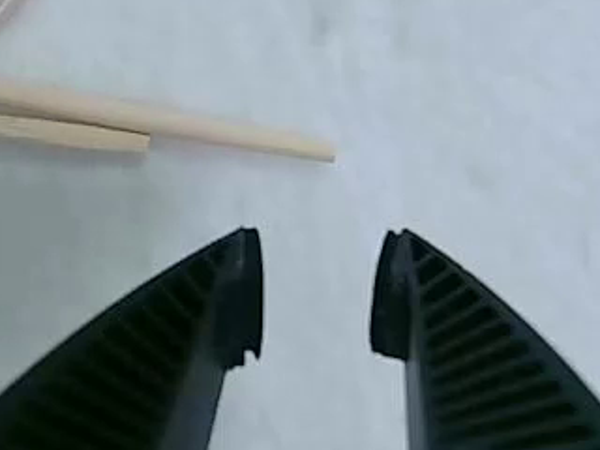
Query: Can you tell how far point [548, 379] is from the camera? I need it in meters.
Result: Approx. 0.101 m.
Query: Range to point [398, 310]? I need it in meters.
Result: Approx. 0.124 m.
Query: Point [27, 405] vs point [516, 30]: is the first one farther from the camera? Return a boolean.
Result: False
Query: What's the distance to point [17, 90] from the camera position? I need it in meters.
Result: Approx. 0.182 m.
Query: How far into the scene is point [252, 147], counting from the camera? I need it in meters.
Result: Approx. 0.189 m.
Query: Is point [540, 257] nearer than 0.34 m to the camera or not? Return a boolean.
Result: True
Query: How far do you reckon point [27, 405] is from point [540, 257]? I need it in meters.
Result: Approx. 0.133 m.
